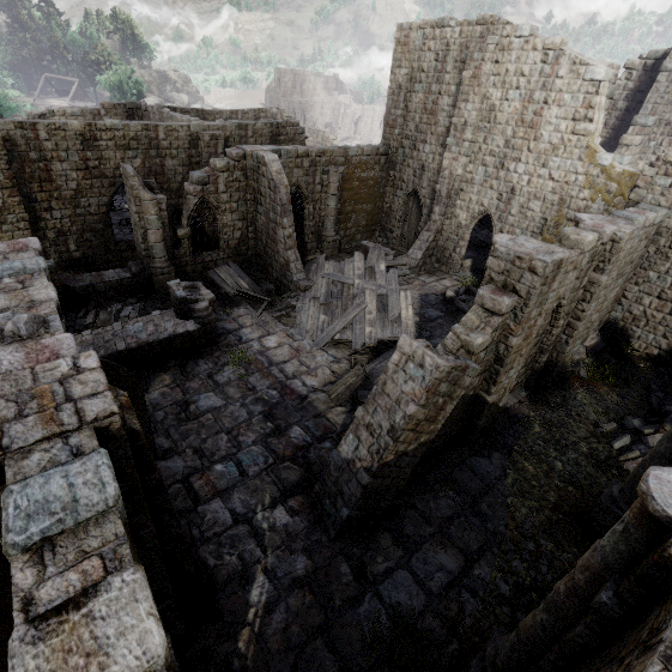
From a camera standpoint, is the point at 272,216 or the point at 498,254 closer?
the point at 498,254

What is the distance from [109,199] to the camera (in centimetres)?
1829

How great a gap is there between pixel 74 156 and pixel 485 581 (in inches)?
859

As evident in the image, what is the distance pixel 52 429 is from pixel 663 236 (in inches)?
760

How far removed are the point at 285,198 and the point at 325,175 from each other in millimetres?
4719

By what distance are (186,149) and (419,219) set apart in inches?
554

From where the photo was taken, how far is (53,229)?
1739 cm

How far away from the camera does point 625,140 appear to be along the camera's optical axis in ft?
68.5

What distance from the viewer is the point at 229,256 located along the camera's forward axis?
20.0 m

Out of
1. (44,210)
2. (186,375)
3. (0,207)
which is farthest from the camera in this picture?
(44,210)

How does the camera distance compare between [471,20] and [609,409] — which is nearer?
[609,409]

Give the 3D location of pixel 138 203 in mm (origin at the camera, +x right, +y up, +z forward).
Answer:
(-8361, 5615, 15679)

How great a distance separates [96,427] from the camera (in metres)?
3.68

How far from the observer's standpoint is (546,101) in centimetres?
1674

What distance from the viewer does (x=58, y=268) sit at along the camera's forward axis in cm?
1826

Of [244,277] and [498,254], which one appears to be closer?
[498,254]

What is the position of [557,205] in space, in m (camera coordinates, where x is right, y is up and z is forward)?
(9.93, 5.89, 17.62)

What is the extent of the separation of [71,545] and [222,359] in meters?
11.7

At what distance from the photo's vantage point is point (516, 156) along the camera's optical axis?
721 inches

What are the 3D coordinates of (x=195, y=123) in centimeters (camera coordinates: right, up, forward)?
(-725, 1093, 1920)

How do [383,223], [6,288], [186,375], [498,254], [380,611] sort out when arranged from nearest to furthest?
[6,288] → [380,611] → [498,254] → [186,375] → [383,223]

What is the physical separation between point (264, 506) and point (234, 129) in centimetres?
1961

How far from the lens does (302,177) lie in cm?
2042
